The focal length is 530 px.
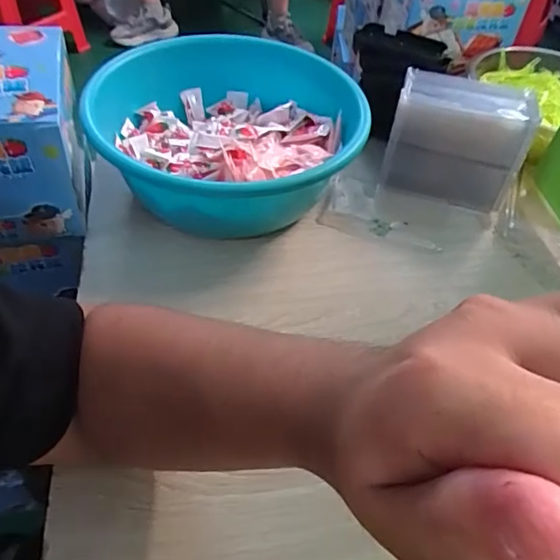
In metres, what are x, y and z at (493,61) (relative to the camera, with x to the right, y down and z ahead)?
(0.291, -0.300, 0.704)

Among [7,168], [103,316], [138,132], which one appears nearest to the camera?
[103,316]

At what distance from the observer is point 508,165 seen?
1.797ft

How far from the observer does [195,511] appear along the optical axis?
0.371m

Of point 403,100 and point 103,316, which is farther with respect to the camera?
point 403,100

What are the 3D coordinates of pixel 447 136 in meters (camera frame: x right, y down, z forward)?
(0.178, -0.152, 0.551)

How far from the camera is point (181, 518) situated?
14.47 inches

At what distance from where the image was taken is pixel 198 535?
361 mm

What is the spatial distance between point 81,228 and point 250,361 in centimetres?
34.1

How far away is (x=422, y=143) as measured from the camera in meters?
0.563

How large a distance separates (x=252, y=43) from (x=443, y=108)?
9.38 inches

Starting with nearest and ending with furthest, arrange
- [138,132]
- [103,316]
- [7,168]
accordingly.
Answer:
1. [103,316]
2. [7,168]
3. [138,132]

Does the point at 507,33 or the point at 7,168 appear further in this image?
the point at 507,33

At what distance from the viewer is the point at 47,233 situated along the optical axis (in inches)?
20.24

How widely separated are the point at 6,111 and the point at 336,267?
0.324 meters

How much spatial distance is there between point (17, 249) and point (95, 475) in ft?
0.869

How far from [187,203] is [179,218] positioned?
5.6 cm

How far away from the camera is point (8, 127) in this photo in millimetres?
426

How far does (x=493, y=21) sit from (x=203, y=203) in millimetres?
514

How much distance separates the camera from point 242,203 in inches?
18.20

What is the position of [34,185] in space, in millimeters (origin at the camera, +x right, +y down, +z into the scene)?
(-217, -84, 472)

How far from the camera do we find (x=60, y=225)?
1.672 feet

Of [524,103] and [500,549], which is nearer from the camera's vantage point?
[500,549]
